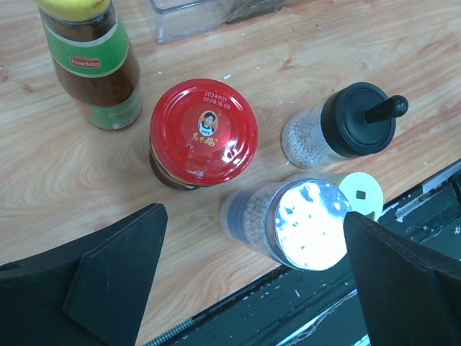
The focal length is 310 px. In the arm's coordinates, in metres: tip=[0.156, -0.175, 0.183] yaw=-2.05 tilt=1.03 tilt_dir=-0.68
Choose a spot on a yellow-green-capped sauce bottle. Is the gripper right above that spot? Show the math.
Yellow-green-capped sauce bottle: pixel (91, 65)
Going straight down, the gripper lands at: (199, 214)
Error right in the picture ≈ -0.082 m
Error up in the picture ≈ 0.078 m
Picture right, in the arm's axes = (cos(yaw), sin(yaw)) = (cos(-2.05), sin(-2.05)) = (-0.461, -0.887)
Picture up, in the arm's axes = (-sin(yaw), cos(yaw)) = (0.887, -0.461)
Move = error right * picture right + error up * picture up = -0.082 * (-0.461, -0.887) + 0.078 * (0.887, -0.461) = (0.107, 0.037) m
Goal = tip + move = (0.156, -0.175) + (0.107, 0.037) = (0.263, -0.138) m
Distance to move = sqrt(0.107^2 + 0.037^2) = 0.113 m
Lined up (within 0.02 m)? 0.113 >= 0.02, so no
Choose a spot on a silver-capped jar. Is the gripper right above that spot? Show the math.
Silver-capped jar: pixel (305, 224)
Going straight down, the gripper lands at: (199, 214)
Error right in the picture ≈ 0.042 m
Error up in the picture ≈ -0.005 m
Picture right, in the arm's axes = (cos(yaw), sin(yaw)) = (cos(-2.05), sin(-2.05)) = (-0.461, -0.887)
Picture up, in the arm's axes = (-sin(yaw), cos(yaw)) = (0.887, -0.461)
Move = error right * picture right + error up * picture up = 0.042 * (-0.461, -0.887) + (-0.005) * (0.887, -0.461) = (-0.024, -0.035) m
Goal = tip + move = (0.156, -0.175) + (-0.024, -0.035) = (0.132, -0.210) m
Distance to move = sqrt((-0.024)^2 + (-0.035)^2) = 0.042 m
Lined up (within 0.02 m)? 0.042 >= 0.02, so no
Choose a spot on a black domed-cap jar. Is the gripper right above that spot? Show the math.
Black domed-cap jar: pixel (355, 121)
Going straight down, the gripper lands at: (199, 214)
Error right in the picture ≈ 0.107 m
Error up in the picture ≈ 0.077 m
Picture right, in the arm's axes = (cos(yaw), sin(yaw)) = (cos(-2.05), sin(-2.05)) = (-0.461, -0.887)
Picture up, in the arm's axes = (-sin(yaw), cos(yaw)) = (0.887, -0.461)
Move = error right * picture right + error up * picture up = 0.107 * (-0.461, -0.887) + 0.077 * (0.887, -0.461) = (0.019, -0.130) m
Goal = tip + move = (0.156, -0.175) + (0.019, -0.130) = (0.175, -0.305) m
Distance to move = sqrt(0.019^2 + (-0.130)^2) = 0.131 m
Lined up (within 0.02 m)? 0.131 >= 0.02, so no
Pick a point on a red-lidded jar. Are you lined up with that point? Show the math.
Red-lidded jar: pixel (204, 131)
Going straight down, the gripper lands at: (199, 214)
Error right in the picture ≈ -0.020 m
Error up in the picture ≈ 0.048 m
Picture right, in the arm's axes = (cos(yaw), sin(yaw)) = (cos(-2.05), sin(-2.05)) = (-0.461, -0.887)
Picture up, in the arm's axes = (-sin(yaw), cos(yaw)) = (0.887, -0.461)
Move = error right * picture right + error up * picture up = -0.020 * (-0.461, -0.887) + 0.048 * (0.887, -0.461) = (0.052, -0.004) m
Goal = tip + move = (0.156, -0.175) + (0.052, -0.004) = (0.208, -0.179) m
Distance to move = sqrt(0.052^2 + (-0.004)^2) = 0.052 m
Lined up (within 0.02 m)? 0.052 >= 0.02, so no
